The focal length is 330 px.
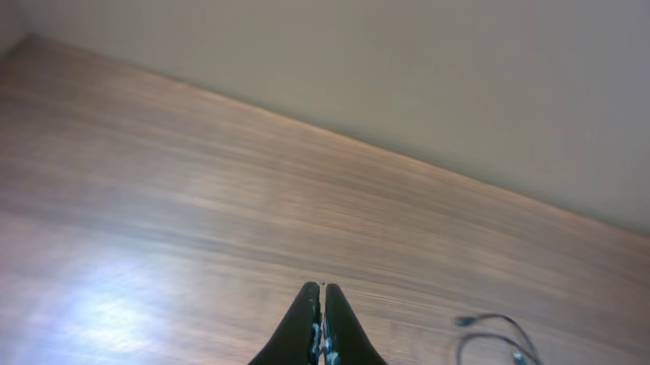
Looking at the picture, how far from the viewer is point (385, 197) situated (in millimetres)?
524

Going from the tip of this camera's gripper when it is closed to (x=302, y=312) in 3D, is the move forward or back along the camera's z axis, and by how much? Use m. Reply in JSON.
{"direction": "back", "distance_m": 0.022}

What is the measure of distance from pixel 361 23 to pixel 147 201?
0.35 m

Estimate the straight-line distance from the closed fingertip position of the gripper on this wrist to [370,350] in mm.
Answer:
38

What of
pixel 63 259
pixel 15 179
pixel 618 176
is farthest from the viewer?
pixel 618 176

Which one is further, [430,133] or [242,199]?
[430,133]

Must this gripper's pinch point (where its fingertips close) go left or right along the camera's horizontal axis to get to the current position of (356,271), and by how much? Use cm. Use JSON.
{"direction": "right", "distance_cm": 4.4}

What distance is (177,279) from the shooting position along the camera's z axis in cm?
38.6

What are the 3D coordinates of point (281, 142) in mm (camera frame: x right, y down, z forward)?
(-70, -65, 525)

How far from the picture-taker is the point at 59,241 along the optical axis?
0.37 m

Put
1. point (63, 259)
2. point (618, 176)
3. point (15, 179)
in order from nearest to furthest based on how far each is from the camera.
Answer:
point (63, 259) < point (15, 179) < point (618, 176)

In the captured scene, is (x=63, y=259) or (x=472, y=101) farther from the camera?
(x=472, y=101)

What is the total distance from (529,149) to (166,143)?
1.850ft

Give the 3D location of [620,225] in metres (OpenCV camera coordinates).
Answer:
(0.574, 0.082, 0.634)

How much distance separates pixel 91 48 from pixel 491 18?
58.2 centimetres

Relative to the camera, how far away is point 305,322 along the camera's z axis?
0.07m

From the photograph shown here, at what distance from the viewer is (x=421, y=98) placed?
48.9 cm

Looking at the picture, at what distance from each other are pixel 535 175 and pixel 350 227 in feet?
1.17

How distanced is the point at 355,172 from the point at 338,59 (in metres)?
0.18

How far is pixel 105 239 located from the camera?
38.8 cm

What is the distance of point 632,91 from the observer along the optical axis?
0.41 m

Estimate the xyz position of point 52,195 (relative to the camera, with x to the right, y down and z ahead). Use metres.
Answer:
(-0.333, 0.014, 0.397)

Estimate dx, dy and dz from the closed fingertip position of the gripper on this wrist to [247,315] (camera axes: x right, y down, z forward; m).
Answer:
(-0.091, 0.122, 0.291)

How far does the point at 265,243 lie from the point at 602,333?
0.53 meters

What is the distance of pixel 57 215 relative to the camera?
38.8 centimetres

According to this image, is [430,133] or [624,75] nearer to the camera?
[624,75]

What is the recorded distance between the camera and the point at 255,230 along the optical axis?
44.1 cm
